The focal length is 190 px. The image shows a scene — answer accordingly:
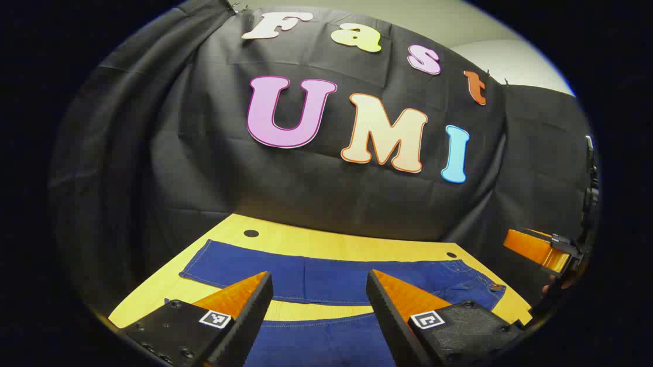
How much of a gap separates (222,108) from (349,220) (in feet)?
2.30

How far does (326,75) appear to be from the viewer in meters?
0.57

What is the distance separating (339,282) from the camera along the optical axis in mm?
413

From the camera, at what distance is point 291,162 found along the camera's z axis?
0.65m

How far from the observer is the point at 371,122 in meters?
0.62

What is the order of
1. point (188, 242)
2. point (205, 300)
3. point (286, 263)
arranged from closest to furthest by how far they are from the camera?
point (205, 300) → point (286, 263) → point (188, 242)

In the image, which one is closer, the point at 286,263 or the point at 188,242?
the point at 286,263

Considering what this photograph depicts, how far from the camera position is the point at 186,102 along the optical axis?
538mm

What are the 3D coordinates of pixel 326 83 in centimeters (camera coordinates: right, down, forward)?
(0.3, -40.0, 57.5)

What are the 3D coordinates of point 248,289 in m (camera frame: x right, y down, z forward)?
(-0.053, 0.081, 0.100)

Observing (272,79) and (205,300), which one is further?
(272,79)

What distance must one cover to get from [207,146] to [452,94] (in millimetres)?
1051

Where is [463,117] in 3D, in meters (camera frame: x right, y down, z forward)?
(0.602, -0.341, 0.613)

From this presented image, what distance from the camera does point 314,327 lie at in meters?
0.24

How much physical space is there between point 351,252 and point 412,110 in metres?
0.64

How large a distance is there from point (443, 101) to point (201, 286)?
1072mm

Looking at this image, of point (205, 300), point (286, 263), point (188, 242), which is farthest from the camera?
point (188, 242)

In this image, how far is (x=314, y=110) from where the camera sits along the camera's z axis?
0.59 metres

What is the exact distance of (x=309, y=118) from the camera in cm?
60.2

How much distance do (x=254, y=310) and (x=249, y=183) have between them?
0.63 metres

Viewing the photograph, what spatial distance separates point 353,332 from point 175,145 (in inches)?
35.62

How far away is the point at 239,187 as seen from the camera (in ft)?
2.17
